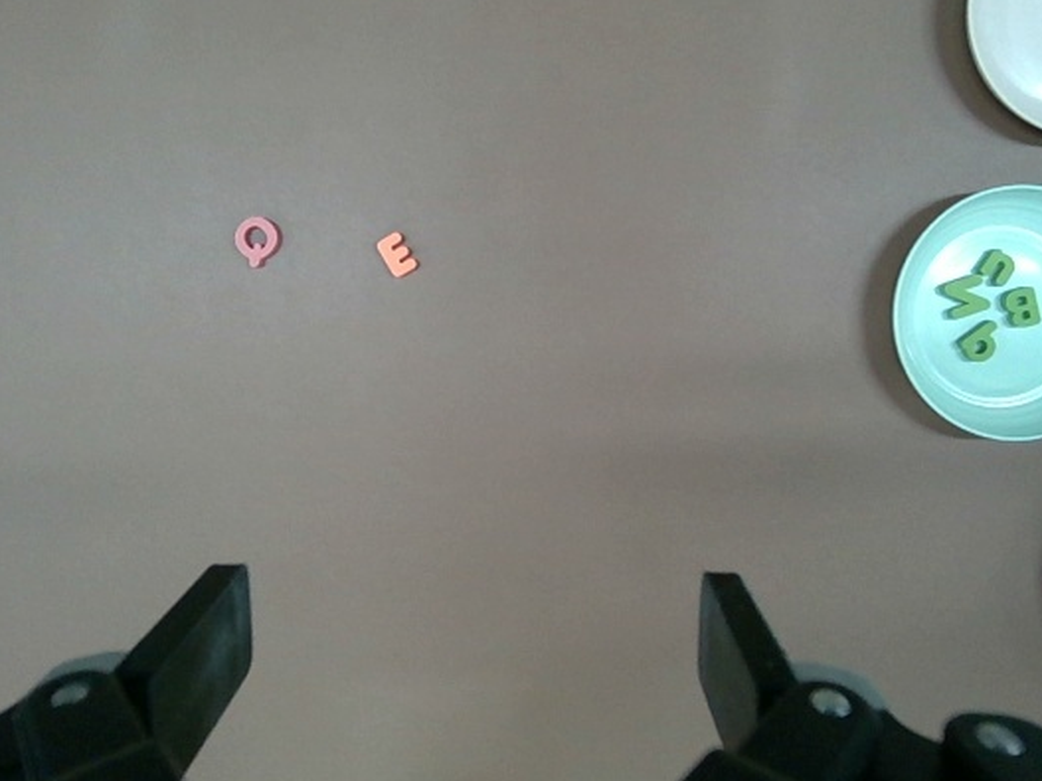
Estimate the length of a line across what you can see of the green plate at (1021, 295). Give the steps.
Physical span ≈ 19.8 cm
Opposite edges: (1020, 186), (1020, 439)
Span in pixels = 439 - 186 = 253 px
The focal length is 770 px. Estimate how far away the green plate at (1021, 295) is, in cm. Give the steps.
Depth = focal length × physical span / span in pixels = 770 × 19.8 / 253 = 60.3 cm
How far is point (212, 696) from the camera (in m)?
0.134
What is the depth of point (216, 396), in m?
0.609
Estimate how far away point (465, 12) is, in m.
0.603
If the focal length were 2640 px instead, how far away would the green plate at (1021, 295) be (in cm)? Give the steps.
Depth = focal length × physical span / span in pixels = 2640 × 19.8 / 253 = 206.6 cm
